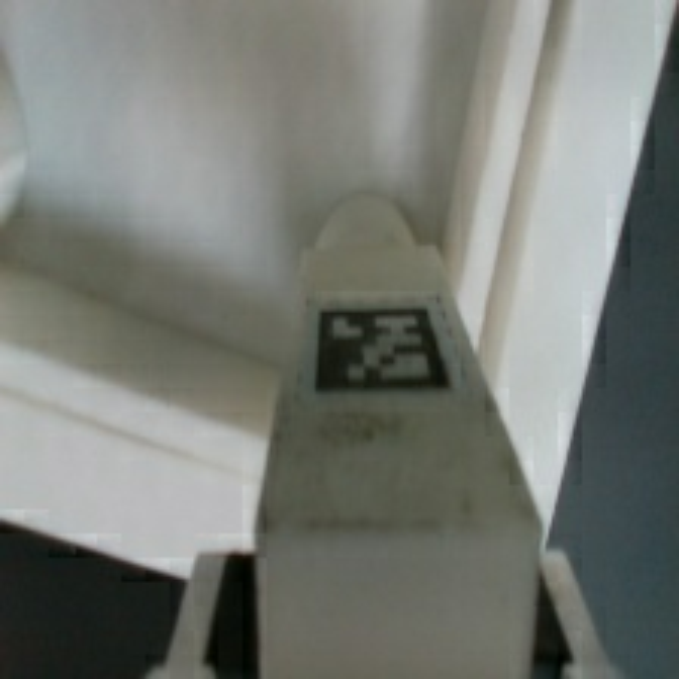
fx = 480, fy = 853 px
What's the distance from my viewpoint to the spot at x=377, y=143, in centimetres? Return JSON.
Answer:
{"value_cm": 13.0}
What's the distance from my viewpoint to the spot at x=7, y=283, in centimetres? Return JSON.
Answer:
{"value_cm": 13.5}
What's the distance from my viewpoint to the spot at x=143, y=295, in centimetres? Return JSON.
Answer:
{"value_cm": 13.9}
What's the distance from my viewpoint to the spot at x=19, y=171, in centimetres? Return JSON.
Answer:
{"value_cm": 12.8}
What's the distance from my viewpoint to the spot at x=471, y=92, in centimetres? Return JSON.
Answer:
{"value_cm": 12.6}
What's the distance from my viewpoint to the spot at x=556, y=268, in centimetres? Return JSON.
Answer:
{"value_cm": 10.9}
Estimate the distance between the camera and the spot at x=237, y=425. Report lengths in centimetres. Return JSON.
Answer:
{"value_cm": 12.0}
